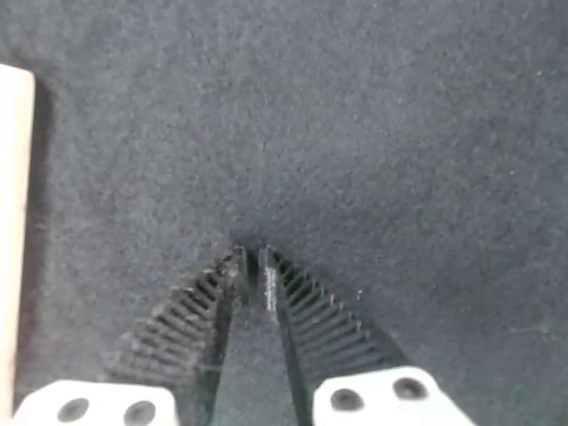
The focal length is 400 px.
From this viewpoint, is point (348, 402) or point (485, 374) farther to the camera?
point (485, 374)

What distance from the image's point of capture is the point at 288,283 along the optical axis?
0.110 meters

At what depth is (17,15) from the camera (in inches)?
4.15

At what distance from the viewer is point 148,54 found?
0.109 meters

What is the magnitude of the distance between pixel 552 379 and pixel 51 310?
0.169m

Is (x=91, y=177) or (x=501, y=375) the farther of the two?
(x=501, y=375)

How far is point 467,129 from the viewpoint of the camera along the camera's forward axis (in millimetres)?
117

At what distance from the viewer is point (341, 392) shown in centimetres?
7.6

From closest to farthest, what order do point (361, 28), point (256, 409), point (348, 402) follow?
point (348, 402) → point (361, 28) → point (256, 409)

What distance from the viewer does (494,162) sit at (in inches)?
4.73

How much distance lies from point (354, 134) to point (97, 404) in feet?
0.294

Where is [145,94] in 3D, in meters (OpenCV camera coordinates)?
(-0.037, -0.031, 0.112)

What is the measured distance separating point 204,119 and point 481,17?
0.081m

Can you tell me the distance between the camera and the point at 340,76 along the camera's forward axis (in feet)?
0.366

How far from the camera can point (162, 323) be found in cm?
9.4

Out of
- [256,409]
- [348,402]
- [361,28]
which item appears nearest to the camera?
[348,402]

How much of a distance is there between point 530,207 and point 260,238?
0.083 m

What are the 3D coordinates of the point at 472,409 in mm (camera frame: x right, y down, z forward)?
(67, 69, 139)

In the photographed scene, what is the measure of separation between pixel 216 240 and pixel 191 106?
0.039m

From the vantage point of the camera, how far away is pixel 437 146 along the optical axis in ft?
0.387

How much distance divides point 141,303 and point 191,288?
0.032 metres

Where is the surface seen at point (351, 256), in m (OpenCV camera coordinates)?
(0.023, 0.015, 0.126)
